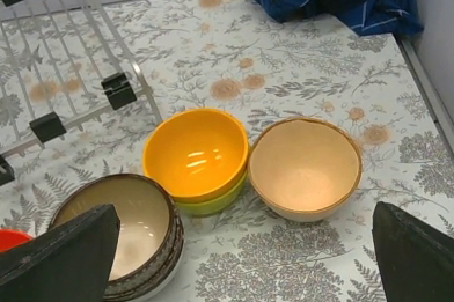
- lateral correction for the yellow bowl at pixel (195, 155): left
- the brown bowl at pixel (151, 231) sideways correction: 9.2 cm to the left
- distance from camera to the brown bowl at pixel (151, 231): 43.3 cm
- remaining stroke from the fingertips to the yellow bowl at pixel (195, 155): 24.0 cm
